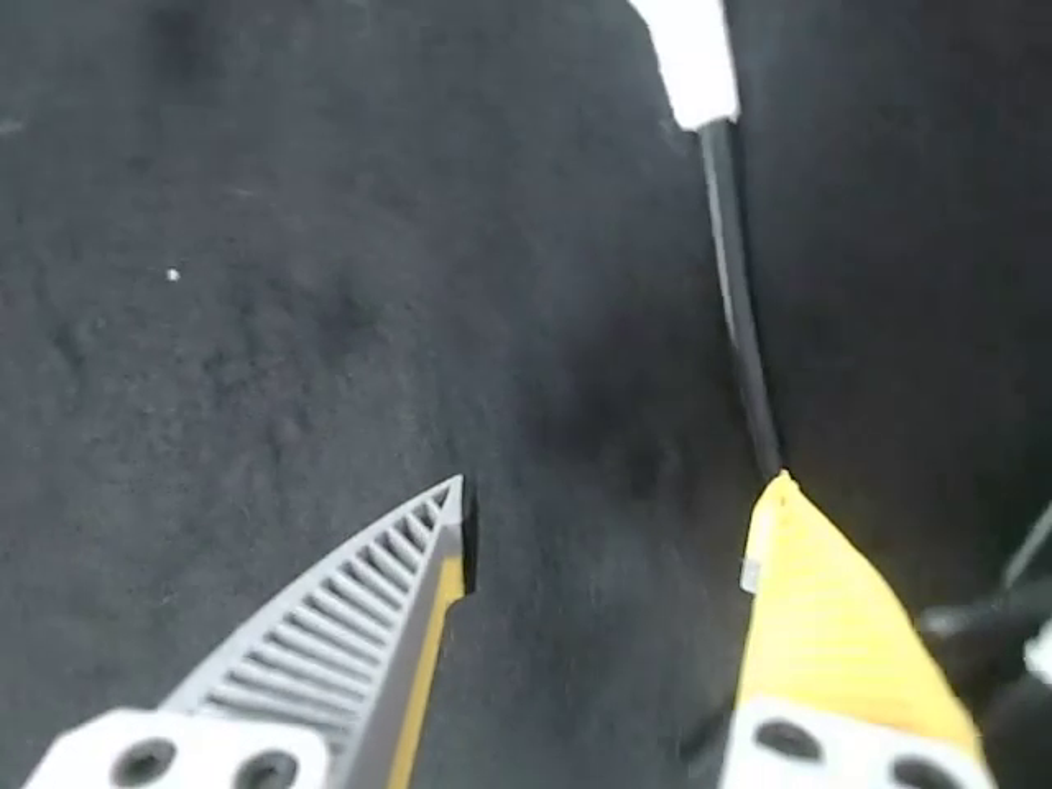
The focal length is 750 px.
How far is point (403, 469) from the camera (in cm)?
14.5
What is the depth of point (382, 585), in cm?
9.9
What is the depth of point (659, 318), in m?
0.132
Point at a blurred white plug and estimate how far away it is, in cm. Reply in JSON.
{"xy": [691, 58], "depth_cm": 12.0}
